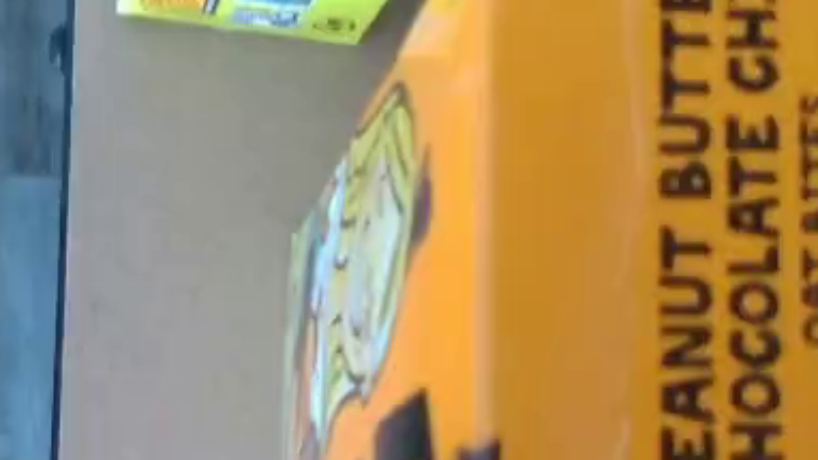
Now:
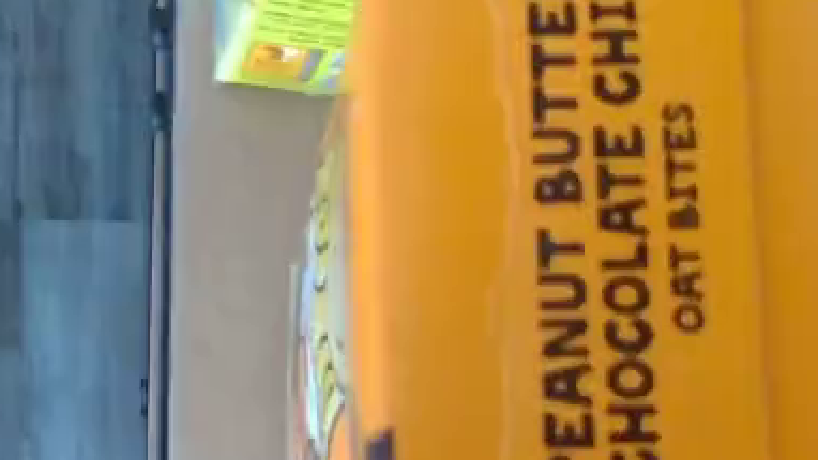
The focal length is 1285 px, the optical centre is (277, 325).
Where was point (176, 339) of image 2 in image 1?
[71, 298]
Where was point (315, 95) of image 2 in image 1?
[227, 30]
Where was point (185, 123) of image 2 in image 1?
[84, 59]
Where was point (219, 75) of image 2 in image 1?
[119, 7]
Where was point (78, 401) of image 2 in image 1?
[46, 361]
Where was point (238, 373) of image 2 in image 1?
[139, 336]
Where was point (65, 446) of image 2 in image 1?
[33, 407]
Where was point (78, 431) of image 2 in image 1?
[46, 391]
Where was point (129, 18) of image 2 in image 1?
out of view
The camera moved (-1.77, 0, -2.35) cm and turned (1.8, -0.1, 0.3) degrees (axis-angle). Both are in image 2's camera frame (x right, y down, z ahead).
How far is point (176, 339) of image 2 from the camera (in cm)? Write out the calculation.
Same point in image 1: (71, 298)
Lens distortion: small
Corrected for the turn = (71, 298) rotated by (-1.8, 0.1, -0.3) degrees = (73, 339)
Shift in x = 73 - 176 = -103 px
Pixels from centre = 73 - 277 = -204 px
Depth = (focal length * move right - pixels from centre * move ahead) / shift = (1285 * (-1.77) - (-204) * (-2.35)) / (-103) = (-2274.45 - 479.4) / (-103) = -2753.85 / (-103) = 26.7 cm
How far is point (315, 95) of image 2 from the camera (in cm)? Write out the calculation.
Same point in image 1: (227, 30)
Lens distortion: small
Corrected for the turn = (227, 30) rotated by (-1.8, 0.1, -0.3) degrees = (228, 72)
Shift in x = 228 - 315 = -87 px
Pixels from centre = 228 - 277 = -49 px
Depth = (focal length * move right - pixels from centre * move ahead) / shift = (1285 * (-1.77) - (-49) * (-2.35)) / (-87) = (-2274.45 - 115.15) / (-87) = -2389.6 / (-87) = 27.5 cm
